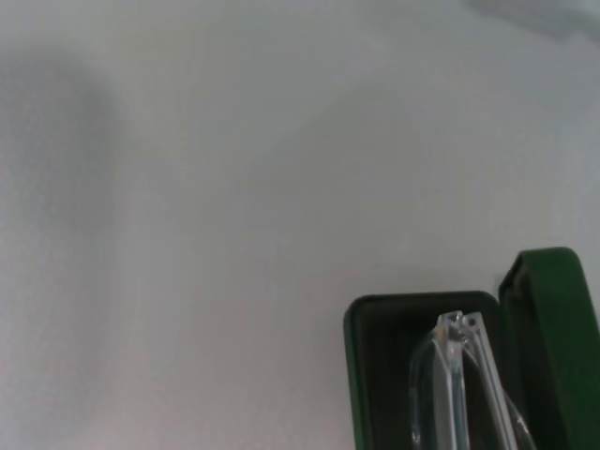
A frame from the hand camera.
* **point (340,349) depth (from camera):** 0.235 metres
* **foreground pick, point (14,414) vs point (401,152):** Point (14,414)
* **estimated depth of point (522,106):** 0.291 metres
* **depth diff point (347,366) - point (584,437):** 0.073 metres
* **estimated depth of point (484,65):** 0.297 metres
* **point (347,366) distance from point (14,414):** 0.128 metres
